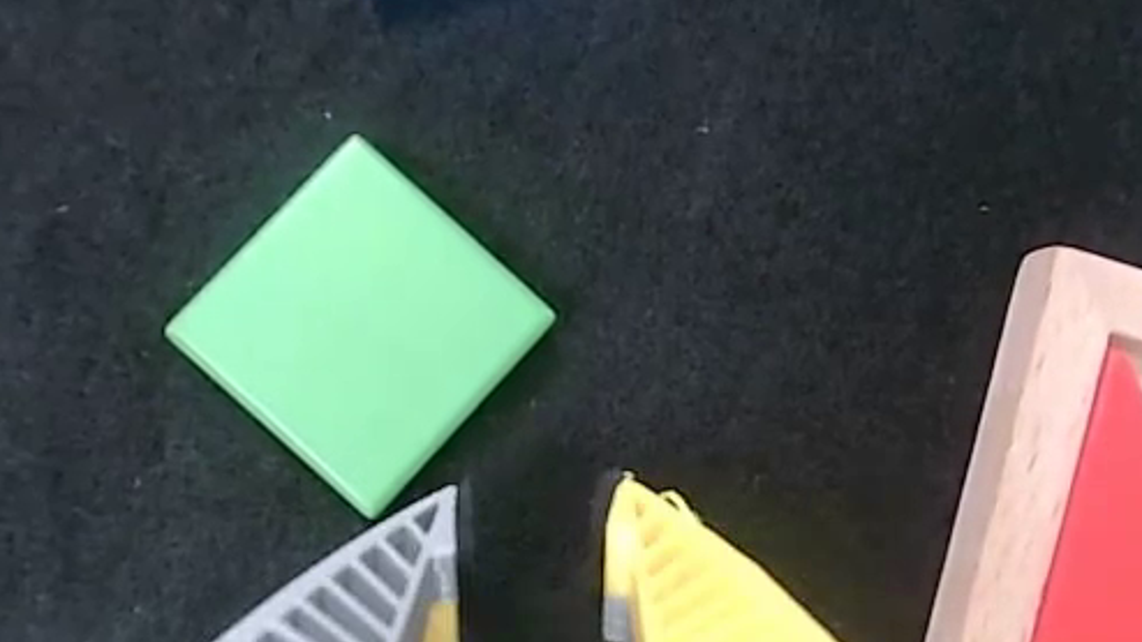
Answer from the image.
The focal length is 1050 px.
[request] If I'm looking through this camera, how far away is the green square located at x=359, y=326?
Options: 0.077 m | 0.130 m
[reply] 0.130 m
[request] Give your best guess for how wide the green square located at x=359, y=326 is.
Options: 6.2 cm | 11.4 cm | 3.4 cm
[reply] 3.4 cm
